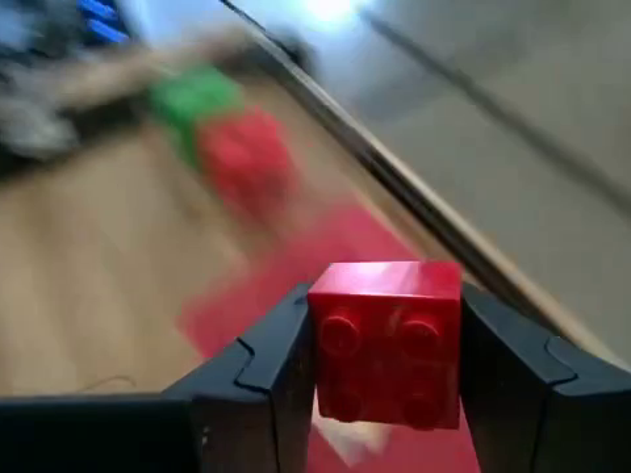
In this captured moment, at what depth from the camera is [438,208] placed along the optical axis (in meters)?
0.457

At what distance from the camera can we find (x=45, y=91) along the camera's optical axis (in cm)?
56.9

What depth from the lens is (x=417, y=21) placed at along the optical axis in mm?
2227

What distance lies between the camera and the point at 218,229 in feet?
1.583

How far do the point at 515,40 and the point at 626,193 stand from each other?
3.375ft

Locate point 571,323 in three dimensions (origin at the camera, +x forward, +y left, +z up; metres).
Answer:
(0.370, -0.232, -0.079)

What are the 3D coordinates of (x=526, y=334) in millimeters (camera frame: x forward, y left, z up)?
(73, -37, -17)

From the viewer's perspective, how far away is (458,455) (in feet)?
1.091

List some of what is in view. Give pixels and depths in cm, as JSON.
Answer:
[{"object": "small red brick", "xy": [387, 338], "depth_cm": 8.7}]

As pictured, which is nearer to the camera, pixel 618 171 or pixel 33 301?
pixel 33 301

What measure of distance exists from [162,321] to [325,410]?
365 mm

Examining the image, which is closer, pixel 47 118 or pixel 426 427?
pixel 426 427

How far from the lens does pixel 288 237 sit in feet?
1.533

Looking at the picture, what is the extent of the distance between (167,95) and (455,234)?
0.344m

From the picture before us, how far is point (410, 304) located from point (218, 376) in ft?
0.131

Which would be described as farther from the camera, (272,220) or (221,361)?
(272,220)

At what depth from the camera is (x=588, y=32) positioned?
2049 mm

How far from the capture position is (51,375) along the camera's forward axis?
40.3 centimetres
